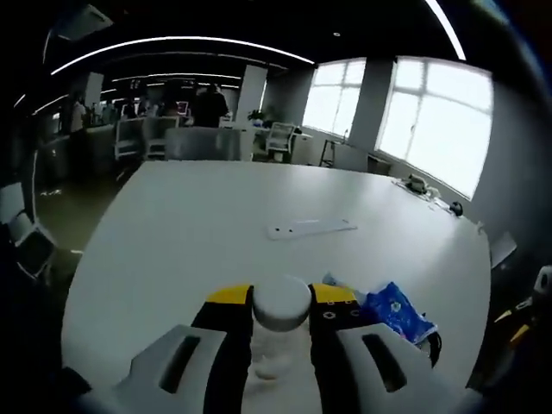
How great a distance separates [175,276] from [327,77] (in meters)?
4.563

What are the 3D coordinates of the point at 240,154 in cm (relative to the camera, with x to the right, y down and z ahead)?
(-23.6, -28.8, 100.2)

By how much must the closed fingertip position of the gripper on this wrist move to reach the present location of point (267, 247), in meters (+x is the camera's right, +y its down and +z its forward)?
(-0.026, 0.041, 0.257)

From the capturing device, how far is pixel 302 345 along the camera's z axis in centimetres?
20.0

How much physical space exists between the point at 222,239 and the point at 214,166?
1.660 ft

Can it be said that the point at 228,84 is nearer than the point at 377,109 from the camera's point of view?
No

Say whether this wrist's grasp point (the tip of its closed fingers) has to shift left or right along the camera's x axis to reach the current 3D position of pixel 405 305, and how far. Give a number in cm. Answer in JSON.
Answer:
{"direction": "right", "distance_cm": 21.4}

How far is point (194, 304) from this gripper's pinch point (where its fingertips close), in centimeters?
19.3

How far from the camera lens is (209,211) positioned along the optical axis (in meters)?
0.456

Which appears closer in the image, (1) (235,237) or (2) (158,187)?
(1) (235,237)

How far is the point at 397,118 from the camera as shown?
2.150 meters

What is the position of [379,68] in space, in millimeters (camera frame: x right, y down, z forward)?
(1682, -2348, 2132)

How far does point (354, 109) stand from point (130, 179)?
352.3 centimetres

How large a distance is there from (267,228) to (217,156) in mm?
657

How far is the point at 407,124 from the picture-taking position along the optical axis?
2.014 meters

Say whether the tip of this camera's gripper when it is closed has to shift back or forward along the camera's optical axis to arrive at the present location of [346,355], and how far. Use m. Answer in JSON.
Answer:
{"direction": "back", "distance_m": 0.079}

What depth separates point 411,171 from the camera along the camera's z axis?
202.6cm

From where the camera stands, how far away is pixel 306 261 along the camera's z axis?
0.365 meters

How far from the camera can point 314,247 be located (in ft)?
1.347

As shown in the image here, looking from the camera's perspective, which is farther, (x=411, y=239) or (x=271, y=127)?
(x=271, y=127)

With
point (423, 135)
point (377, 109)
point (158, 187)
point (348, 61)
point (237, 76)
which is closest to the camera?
point (158, 187)

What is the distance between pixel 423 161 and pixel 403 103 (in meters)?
0.955

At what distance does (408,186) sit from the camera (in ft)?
4.351

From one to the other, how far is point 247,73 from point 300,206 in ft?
18.840

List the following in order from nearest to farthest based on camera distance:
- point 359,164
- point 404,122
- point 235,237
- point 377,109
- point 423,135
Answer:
point 235,237 → point 359,164 → point 423,135 → point 404,122 → point 377,109

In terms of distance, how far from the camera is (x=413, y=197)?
1058 mm

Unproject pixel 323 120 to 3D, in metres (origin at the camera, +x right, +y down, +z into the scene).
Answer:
(0.931, -1.892, 3.694)
